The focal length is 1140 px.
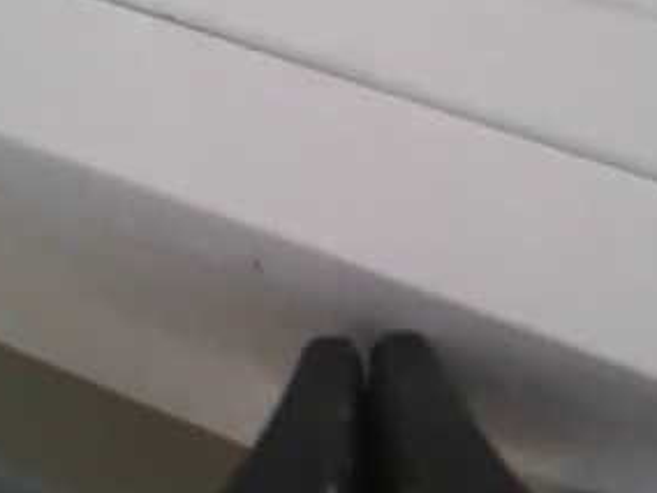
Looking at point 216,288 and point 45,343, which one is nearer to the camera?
point 216,288

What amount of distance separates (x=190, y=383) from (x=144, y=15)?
0.047 m

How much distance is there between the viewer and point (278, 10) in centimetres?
14.1

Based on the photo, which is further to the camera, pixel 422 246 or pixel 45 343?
pixel 45 343

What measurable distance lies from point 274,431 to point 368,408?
0.011 m

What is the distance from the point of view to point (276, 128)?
129 millimetres

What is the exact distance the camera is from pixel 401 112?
0.428ft

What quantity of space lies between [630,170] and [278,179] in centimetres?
3.9

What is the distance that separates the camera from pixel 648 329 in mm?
114

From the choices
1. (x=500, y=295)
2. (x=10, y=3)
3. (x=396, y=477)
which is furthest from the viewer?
(x=10, y=3)

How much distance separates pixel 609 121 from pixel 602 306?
26 millimetres

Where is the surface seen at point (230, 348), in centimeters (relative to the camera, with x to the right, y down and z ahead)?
(-1.2, 1.2, 13.9)

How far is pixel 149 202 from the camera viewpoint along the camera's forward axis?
0.125m

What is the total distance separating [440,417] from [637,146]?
4.7 cm

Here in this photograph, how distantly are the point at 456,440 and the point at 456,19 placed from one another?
64 mm

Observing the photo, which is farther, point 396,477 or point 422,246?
point 422,246

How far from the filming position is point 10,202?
136mm

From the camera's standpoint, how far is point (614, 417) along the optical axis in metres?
0.118

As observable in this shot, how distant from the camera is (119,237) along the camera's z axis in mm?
132

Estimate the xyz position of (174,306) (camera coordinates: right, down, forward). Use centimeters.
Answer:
(-1.8, 0.7, 13.7)

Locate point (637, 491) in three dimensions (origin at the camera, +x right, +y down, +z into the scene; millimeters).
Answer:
(33, 26, 125)

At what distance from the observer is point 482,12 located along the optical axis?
14.2cm

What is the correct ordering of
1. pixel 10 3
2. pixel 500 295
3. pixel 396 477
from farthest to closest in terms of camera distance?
pixel 10 3
pixel 500 295
pixel 396 477
